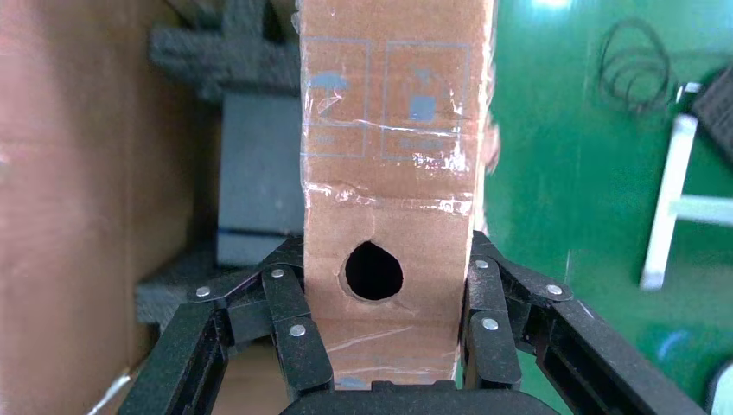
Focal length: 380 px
Q1. Camera distance of the spot at (50, 80), in centimetres? Digits only.
A1. 25.9

Q2. What's the camera depth reading for the spot at (455, 299), in centimetres? Digits only.
A2. 11.2

Q3. The spot at (67, 27) from the spot at (158, 39), distance, in centimetres? Digits only.
A3. 8.9

Q4. From the camera, how far is the spot at (406, 371), in centimetres? Digits only.
A4. 11.9

